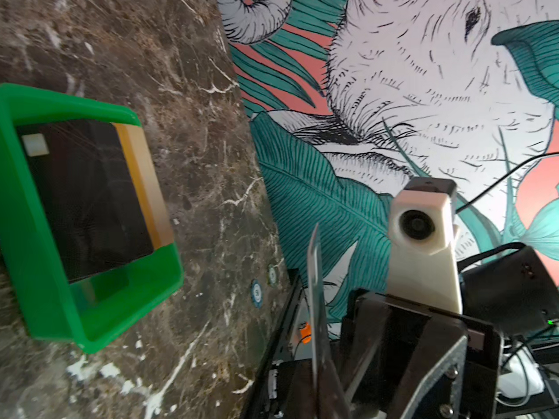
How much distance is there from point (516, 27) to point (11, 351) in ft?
2.64

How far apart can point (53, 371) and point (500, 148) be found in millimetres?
740

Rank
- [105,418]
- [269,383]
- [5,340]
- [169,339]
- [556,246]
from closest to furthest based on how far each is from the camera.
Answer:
[5,340] < [105,418] < [169,339] < [269,383] < [556,246]

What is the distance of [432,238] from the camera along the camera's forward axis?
0.562 ft

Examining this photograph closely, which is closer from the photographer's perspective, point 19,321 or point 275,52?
point 19,321

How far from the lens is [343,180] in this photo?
26.38 inches

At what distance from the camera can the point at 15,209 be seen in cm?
16.0

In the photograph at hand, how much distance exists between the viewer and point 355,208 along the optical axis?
676mm

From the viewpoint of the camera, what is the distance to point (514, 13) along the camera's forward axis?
1.718 ft

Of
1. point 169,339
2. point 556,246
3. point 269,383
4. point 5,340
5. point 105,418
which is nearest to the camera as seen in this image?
point 5,340

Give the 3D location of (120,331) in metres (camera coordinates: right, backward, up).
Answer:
(-0.090, -0.185, -0.066)

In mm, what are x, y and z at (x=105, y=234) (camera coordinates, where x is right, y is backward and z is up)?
(-104, -196, -14)

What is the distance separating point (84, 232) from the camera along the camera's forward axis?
19.2cm

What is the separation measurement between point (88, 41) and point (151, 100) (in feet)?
0.24

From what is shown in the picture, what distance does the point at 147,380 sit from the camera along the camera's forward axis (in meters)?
0.25

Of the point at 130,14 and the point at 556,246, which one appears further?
the point at 556,246

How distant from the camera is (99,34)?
0.28 meters

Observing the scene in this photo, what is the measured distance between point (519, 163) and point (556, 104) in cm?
12.3

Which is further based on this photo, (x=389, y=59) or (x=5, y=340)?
(x=389, y=59)

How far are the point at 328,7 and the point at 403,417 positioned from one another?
26.70 inches

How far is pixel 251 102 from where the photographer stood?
2.248 feet

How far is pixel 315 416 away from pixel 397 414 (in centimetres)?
7.9

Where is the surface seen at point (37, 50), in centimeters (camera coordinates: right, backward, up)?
(-16.2, -22.1, 10.1)
